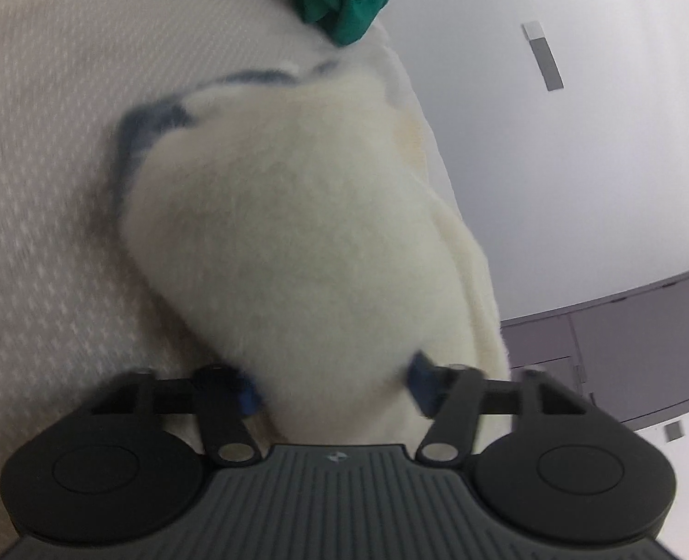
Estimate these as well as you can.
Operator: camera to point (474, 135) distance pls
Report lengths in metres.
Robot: 1.442
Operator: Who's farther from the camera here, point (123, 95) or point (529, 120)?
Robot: point (529, 120)
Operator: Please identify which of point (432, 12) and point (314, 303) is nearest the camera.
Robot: point (314, 303)
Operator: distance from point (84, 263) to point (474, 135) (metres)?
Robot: 1.659
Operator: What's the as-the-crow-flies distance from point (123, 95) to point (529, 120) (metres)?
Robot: 1.666
